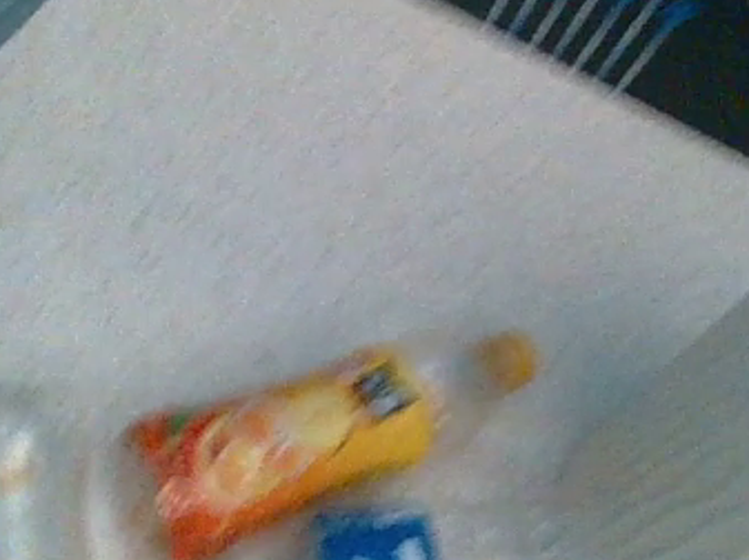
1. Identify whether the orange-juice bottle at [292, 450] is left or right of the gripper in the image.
left
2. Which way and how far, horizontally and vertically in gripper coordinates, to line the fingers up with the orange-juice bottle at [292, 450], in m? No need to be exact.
left by 0.05 / down by 0.18
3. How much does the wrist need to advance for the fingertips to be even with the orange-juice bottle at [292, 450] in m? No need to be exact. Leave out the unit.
0.21
